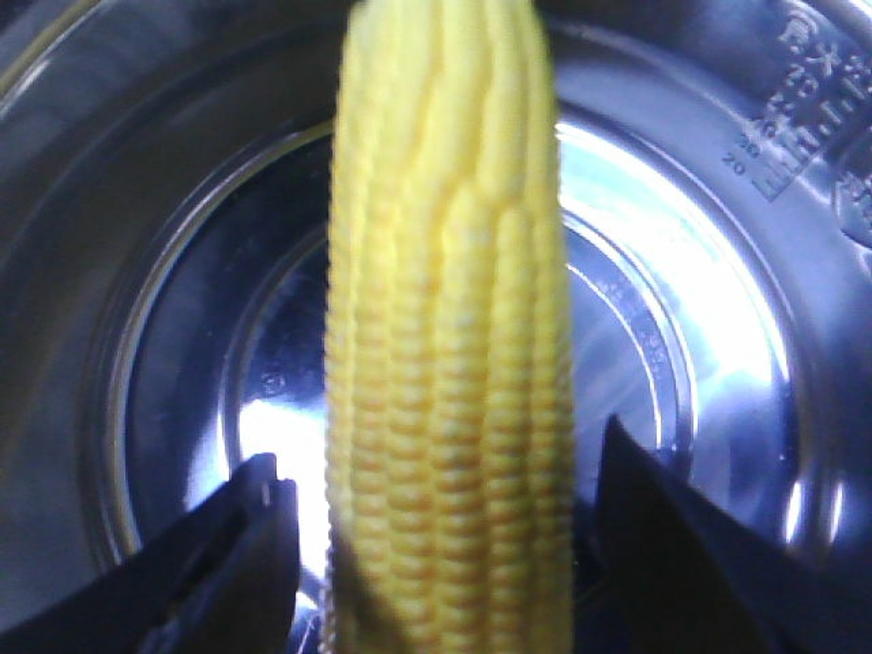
I'm the arm. In my wrist camera, how far is the bright yellow corn cob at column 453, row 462 above or below where I'm pointing? Answer in cm. -> up by 1.3
